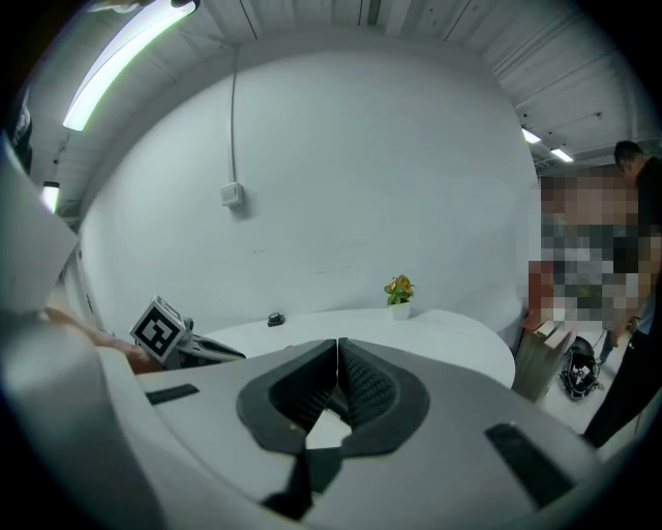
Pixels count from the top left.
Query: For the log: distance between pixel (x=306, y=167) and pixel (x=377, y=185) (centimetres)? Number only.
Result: 30.1
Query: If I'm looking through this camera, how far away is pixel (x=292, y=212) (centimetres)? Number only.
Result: 61.4
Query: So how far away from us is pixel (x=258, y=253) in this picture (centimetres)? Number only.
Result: 63.9
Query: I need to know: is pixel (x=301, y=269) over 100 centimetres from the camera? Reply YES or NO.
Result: NO
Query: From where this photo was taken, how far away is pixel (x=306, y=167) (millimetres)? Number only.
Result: 583
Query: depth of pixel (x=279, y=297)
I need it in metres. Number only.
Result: 0.671
